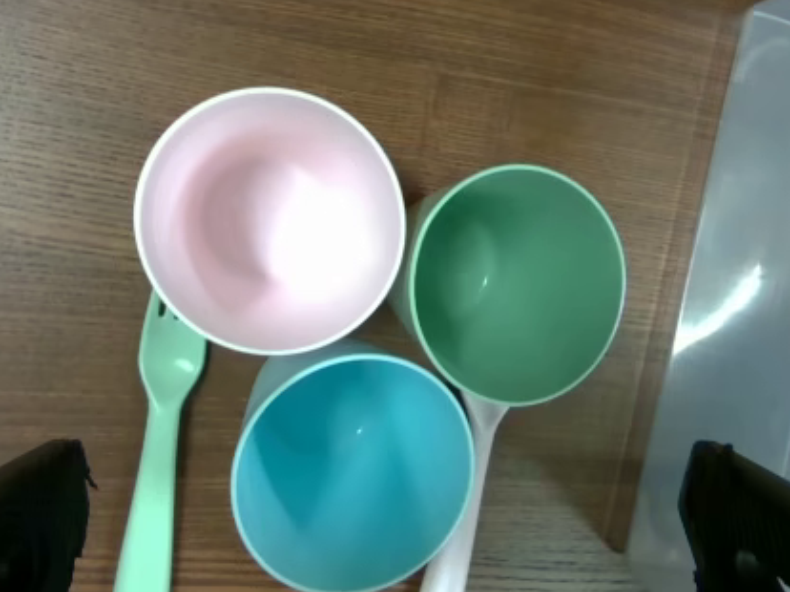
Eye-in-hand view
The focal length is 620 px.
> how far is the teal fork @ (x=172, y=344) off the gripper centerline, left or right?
left 8.6 centimeters
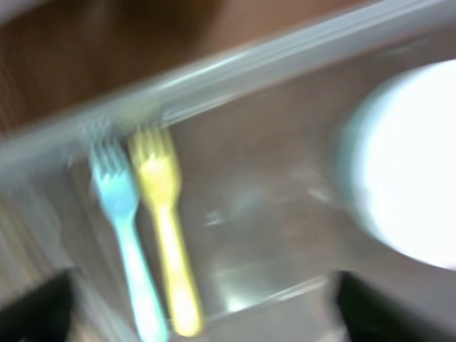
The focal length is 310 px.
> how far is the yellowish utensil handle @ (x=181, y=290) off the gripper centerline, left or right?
left 2.4 centimeters
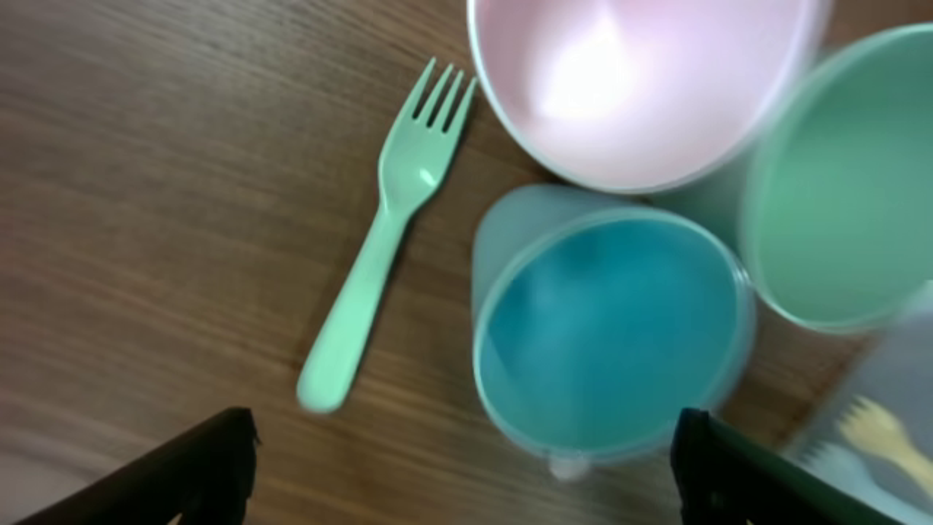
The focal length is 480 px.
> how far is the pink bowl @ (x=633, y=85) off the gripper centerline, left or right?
right 6.0 centimeters
